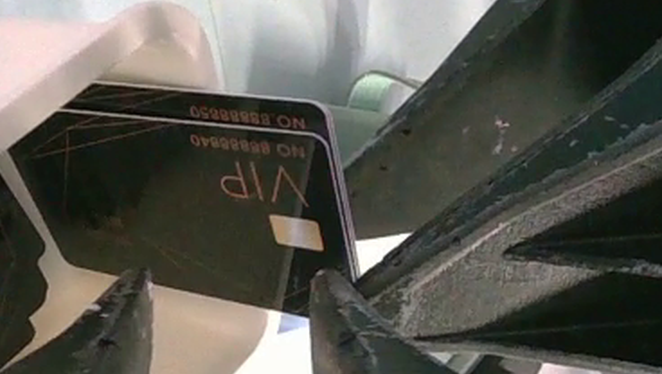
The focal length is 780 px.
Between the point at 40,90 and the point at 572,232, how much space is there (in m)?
0.093

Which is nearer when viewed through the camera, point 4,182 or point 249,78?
point 4,182

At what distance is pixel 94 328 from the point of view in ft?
0.351

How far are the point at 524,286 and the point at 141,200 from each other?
0.081 meters

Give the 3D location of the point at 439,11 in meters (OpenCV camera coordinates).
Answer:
(0.046, -0.076, 0.342)

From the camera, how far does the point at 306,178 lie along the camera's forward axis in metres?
0.144

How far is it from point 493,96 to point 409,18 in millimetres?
164

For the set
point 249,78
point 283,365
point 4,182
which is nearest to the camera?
point 4,182

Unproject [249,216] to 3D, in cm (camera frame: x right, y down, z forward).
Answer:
(-1.7, 0.6, 15.8)

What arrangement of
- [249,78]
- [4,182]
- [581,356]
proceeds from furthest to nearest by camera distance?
[249,78] → [4,182] → [581,356]

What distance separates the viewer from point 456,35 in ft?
1.183

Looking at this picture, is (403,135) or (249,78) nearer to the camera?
(403,135)

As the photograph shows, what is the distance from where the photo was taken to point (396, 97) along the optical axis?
1.006ft

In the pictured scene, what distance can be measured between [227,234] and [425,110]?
0.161ft

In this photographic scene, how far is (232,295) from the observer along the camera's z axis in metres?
0.180

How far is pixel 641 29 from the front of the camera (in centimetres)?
16.4

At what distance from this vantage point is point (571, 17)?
0.159 m

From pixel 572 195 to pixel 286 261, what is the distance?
0.059 m

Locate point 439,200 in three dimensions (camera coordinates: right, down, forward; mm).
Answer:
(24, 3, 179)

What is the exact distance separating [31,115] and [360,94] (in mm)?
184

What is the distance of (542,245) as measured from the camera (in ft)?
0.461

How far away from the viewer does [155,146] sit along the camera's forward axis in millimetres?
154

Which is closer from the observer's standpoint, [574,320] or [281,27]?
[574,320]
